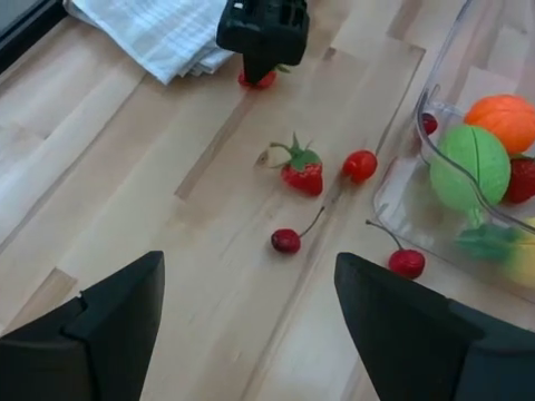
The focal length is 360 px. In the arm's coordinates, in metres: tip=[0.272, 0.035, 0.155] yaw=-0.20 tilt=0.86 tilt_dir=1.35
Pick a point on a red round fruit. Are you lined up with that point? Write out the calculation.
Red round fruit: pixel (360, 166)
Spot straight below the gripper: (228, 344)
Gap right in the image ≈ 0.105 m
Gap up in the image ≈ 0.128 m
Image right, in the arm's axes = (cos(yaw), sin(yaw)) = (cos(-0.20), sin(-0.20)) = (0.980, -0.199)
Image up, in the arm's axes = (-sin(yaw), cos(yaw)) = (0.199, 0.980)
Move = gap right × image right + gap up × image up = 0.105 × (0.980, -0.199) + 0.128 × (0.199, 0.980) = (0.128, 0.105) m
Goal = tip + move = (0.272, 0.035) + (0.128, 0.105) = (0.400, 0.140) m
Distance to move = √(0.128² + 0.105²) = 0.166 m
Lined up (within 0.02 m)? 0.166 ≥ 0.02, so no
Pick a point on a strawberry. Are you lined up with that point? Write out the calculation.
Strawberry: pixel (300, 173)
Spot straight below the gripper: (228, 344)
Gap right in the image ≈ 0.054 m
Gap up in the image ≈ 0.118 m
Image right, in the arm's axes = (cos(yaw), sin(yaw)) = (cos(-0.20), sin(-0.20)) = (0.980, -0.199)
Image up, in the arm's axes = (-sin(yaw), cos(yaw)) = (0.199, 0.980)
Move = gap right × image right + gap up × image up = 0.054 × (0.980, -0.199) + 0.118 × (0.199, 0.980) = (0.076, 0.105) m
Goal = tip + move = (0.272, 0.035) + (0.076, 0.105) = (0.348, 0.140) m
Distance to move = √(0.076² + 0.105²) = 0.130 m
Lined up (within 0.02 m)? 0.130 ≥ 0.02, so no
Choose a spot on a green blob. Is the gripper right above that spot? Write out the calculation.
Green blob: pixel (472, 146)
Spot straight below the gripper: (228, 344)
Gap right in the image ≈ 0.170 m
Gap up in the image ≈ 0.122 m
Image right, in the arm's axes = (cos(yaw), sin(yaw)) = (cos(-0.20), sin(-0.20)) = (0.980, -0.199)
Image up, in the arm's axes = (-sin(yaw), cos(yaw)) = (0.199, 0.980)
Move = gap right × image right + gap up × image up = 0.170 × (0.980, -0.199) + 0.122 × (0.199, 0.980) = (0.191, 0.086) m
Goal = tip + move = (0.272, 0.035) + (0.191, 0.086) = (0.463, 0.121) m
Distance to move = √(0.191² + 0.086²) = 0.209 m
Lined up (within 0.02 m)? 0.209 ≥ 0.02, so no
